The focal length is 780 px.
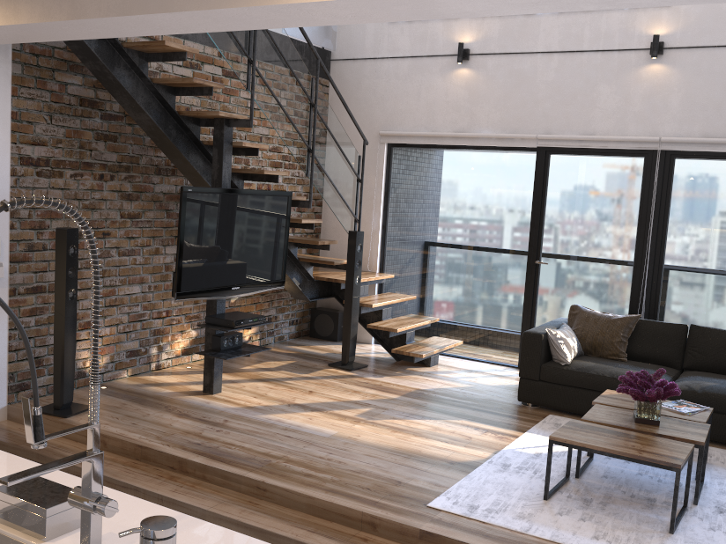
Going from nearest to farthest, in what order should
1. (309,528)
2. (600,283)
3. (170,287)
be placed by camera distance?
(309,528), (170,287), (600,283)

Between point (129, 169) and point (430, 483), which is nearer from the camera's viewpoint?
point (430, 483)

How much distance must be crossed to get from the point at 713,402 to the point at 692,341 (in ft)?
2.70

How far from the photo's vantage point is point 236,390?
5.90 m

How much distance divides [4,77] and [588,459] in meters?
4.33

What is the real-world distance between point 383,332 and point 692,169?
3.05m

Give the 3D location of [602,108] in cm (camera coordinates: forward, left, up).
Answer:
(670, -205, 140)

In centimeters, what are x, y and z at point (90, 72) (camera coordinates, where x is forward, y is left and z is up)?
(546, 190, 139)

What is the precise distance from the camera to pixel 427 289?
771 centimetres

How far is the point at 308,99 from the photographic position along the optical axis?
608 centimetres

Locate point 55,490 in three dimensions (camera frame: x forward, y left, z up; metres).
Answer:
(1.92, 0.76, -0.54)

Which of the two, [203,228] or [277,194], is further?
[277,194]

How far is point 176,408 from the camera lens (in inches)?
210

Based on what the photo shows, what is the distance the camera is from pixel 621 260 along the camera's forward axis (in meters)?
6.78

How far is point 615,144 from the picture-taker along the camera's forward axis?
6.65m

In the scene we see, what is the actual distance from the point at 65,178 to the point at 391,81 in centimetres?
351

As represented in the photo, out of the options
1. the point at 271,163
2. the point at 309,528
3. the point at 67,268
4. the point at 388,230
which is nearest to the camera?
the point at 309,528

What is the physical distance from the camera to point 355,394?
236 inches

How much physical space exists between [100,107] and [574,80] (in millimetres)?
3935

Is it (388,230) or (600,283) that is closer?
(600,283)

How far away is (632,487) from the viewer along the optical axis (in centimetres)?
437

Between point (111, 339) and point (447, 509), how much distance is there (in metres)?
3.13

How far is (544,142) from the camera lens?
274 inches
